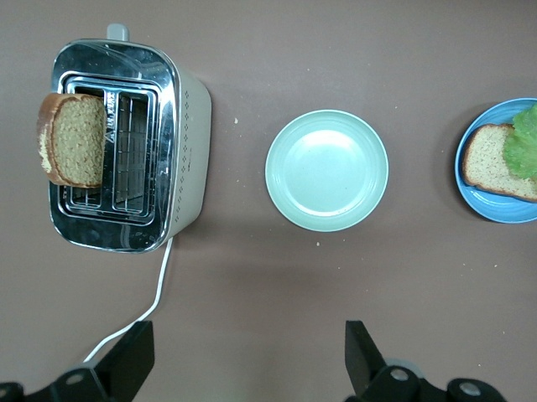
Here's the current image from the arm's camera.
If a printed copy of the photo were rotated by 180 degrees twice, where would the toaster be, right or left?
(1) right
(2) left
(2) left
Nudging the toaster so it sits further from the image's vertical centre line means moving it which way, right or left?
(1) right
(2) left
(2) left
